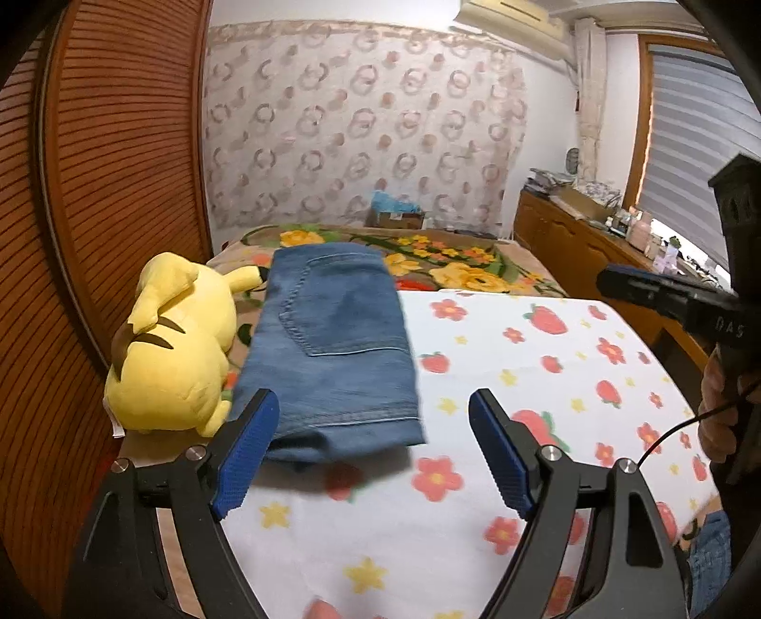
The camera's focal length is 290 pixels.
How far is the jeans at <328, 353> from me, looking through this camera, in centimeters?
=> 27.4 centimeters
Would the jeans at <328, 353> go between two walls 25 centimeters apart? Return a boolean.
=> True
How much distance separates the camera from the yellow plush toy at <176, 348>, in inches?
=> 15.2 inches
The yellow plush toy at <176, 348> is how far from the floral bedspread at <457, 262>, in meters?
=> 1.069 meters
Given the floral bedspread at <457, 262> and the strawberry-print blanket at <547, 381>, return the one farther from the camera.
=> The floral bedspread
